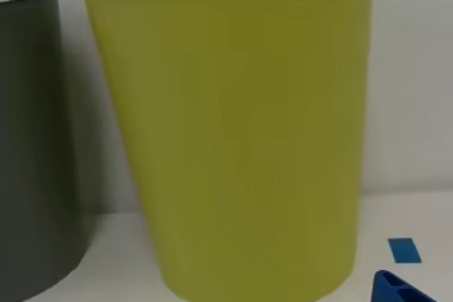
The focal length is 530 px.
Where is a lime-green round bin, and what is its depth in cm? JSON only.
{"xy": [241, 126], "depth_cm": 30.8}
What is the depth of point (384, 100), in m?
0.47
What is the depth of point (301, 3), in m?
0.28
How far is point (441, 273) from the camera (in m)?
0.38
